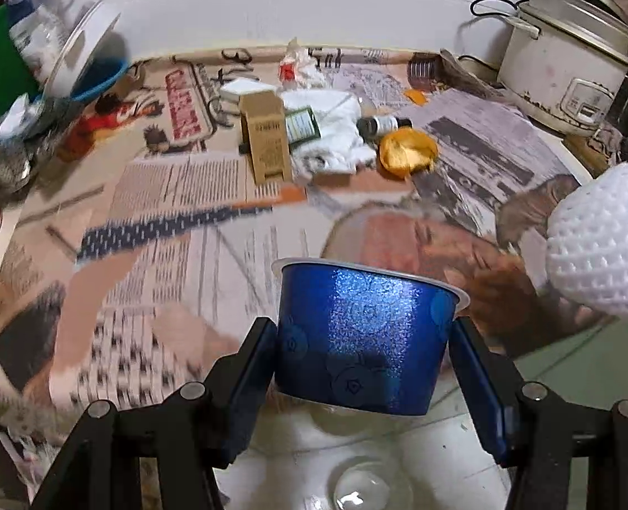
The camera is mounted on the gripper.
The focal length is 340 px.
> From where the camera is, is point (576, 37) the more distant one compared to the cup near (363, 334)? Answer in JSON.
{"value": true}
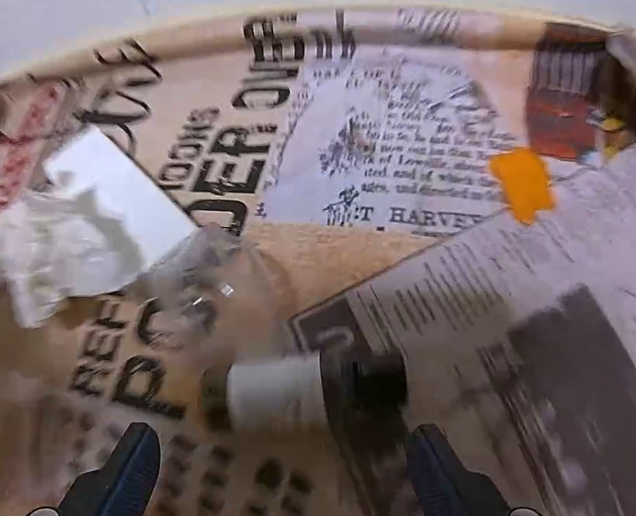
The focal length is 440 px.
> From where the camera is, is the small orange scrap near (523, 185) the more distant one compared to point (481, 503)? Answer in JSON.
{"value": true}
